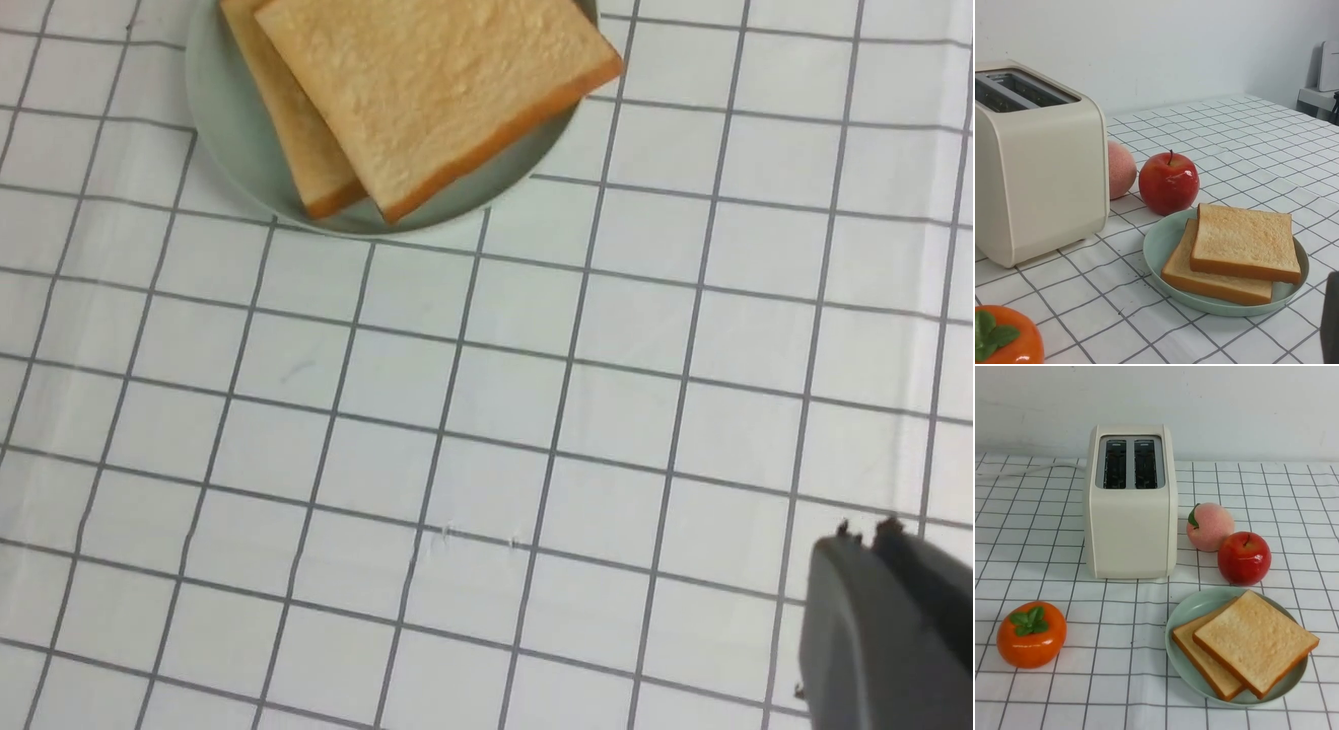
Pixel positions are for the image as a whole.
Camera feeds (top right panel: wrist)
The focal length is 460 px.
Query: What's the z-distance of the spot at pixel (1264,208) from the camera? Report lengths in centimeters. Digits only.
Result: 63.7
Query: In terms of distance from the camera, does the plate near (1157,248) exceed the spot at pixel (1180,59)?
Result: No
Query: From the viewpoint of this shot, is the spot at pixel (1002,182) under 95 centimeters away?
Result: Yes
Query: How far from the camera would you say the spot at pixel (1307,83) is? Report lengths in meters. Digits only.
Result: 1.405
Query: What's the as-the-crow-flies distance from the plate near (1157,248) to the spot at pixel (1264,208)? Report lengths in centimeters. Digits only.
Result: 20.0
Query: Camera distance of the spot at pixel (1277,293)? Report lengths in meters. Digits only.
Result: 0.446
